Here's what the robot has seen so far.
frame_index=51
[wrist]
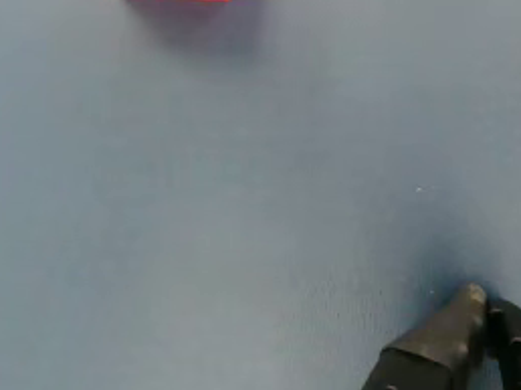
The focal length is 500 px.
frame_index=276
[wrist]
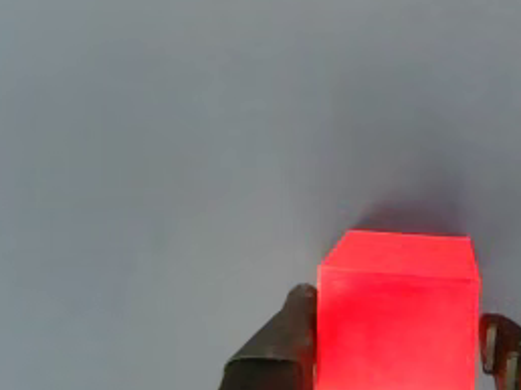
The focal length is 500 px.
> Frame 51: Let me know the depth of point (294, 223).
155 millimetres
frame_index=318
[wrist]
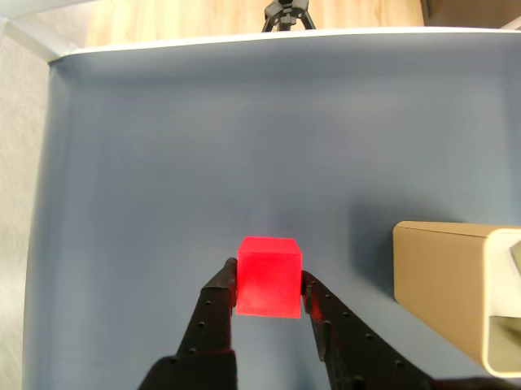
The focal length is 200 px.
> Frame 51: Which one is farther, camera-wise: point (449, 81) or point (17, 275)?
point (17, 275)
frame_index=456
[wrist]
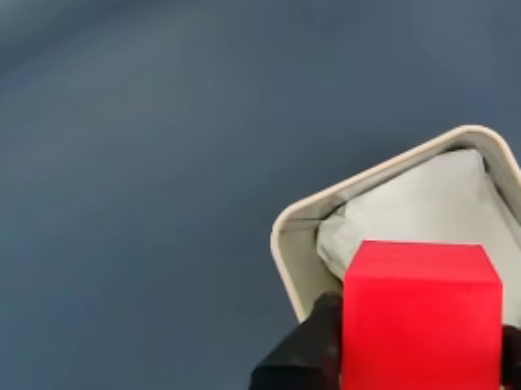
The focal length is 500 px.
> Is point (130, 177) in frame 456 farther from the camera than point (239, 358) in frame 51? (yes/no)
yes
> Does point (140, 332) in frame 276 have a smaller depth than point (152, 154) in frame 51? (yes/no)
no
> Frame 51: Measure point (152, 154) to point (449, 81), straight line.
96 millimetres
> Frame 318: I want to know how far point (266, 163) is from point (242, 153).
27 millimetres
